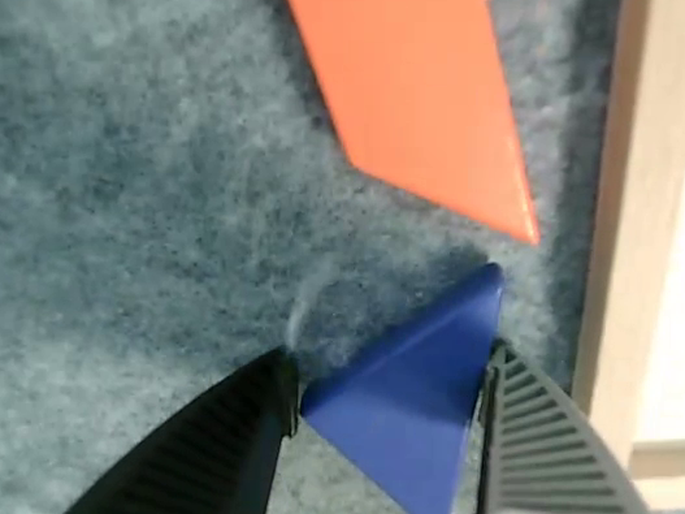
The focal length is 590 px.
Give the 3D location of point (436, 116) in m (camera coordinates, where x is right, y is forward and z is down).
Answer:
(0.014, 0.089, -0.021)

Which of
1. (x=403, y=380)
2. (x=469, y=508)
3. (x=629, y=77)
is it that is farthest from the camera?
(x=469, y=508)

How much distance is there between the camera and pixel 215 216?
10.5cm

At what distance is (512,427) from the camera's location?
93mm

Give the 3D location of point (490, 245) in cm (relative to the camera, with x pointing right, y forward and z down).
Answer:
(2.7, 10.8, -0.2)

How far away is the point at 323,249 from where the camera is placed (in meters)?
0.108

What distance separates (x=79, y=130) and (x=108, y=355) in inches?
1.81

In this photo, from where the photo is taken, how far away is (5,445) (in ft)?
0.422

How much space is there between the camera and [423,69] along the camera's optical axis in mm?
86

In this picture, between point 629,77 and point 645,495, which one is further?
point 645,495

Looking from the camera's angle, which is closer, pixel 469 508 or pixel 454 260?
pixel 454 260

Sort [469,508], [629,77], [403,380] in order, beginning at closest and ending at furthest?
[629,77], [403,380], [469,508]

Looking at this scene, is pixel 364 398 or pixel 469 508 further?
pixel 469 508

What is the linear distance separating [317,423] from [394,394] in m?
0.017

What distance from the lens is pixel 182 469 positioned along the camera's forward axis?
89mm

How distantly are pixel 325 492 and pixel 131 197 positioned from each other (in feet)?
0.262

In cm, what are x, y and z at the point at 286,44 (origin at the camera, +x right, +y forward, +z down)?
(-0.9, 9.3, -3.3)

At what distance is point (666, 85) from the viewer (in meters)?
0.087

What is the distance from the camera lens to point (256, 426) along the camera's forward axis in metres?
0.101

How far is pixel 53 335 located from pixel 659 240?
0.112 metres

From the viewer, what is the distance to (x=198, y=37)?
9.2 centimetres

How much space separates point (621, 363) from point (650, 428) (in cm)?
2.6
